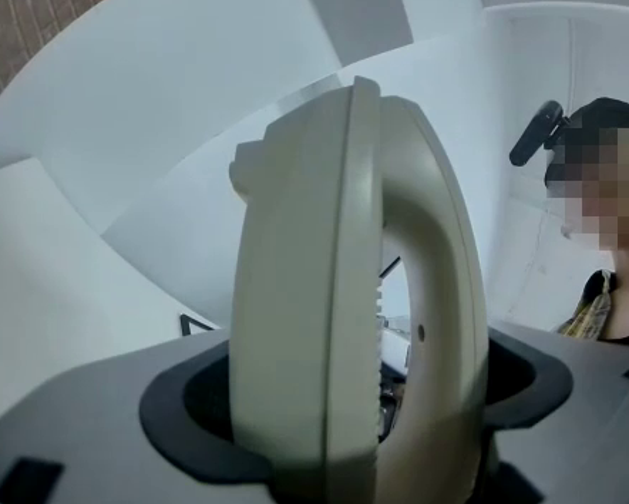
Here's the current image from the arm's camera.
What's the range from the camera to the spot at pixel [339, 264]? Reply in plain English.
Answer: About 6.9 centimetres from the camera.
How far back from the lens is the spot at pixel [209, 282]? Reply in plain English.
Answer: It's about 81.2 centimetres away.
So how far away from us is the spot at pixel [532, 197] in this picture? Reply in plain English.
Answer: 138.0 centimetres from the camera.
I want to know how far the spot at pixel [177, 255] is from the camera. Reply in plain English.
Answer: Roughly 70.6 centimetres.
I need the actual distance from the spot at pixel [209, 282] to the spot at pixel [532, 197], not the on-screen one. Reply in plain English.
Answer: approx 264.5 centimetres
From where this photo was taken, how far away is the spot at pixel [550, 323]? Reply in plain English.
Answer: Its depth is about 218.1 centimetres.
